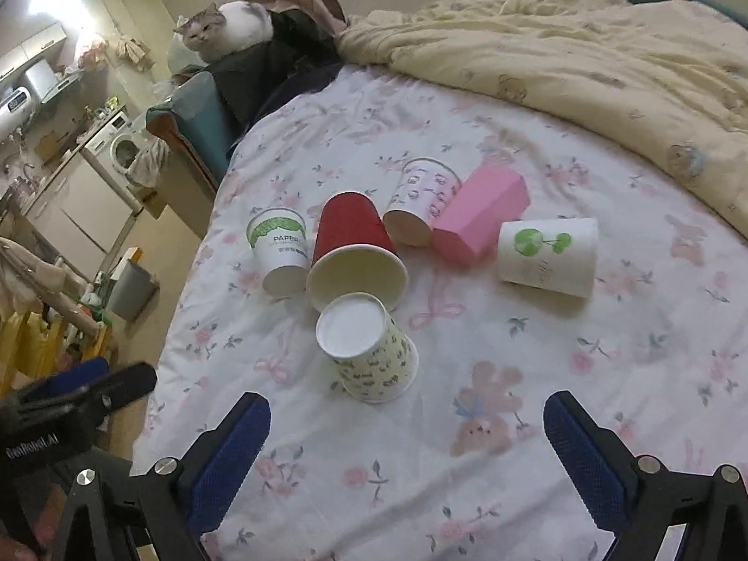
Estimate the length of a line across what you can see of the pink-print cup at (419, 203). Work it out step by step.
True span ≈ 4.8 cm
Opposite edges: (395, 190), (439, 214)
Apparent span = √((439 − 395)² + (214 − 190)²) = 50 px
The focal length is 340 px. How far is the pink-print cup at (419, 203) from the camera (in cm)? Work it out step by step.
Depth = focal length × true span ÷ apparent span = 340 × 4.8 ÷ 50 = 32.6 cm
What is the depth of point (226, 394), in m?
0.29
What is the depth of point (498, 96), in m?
0.46
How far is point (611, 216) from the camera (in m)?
0.29
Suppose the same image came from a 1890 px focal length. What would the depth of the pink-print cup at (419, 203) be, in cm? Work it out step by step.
Depth = focal length × true span ÷ apparent span = 1890 × 4.8 ÷ 50 = 181.4 cm
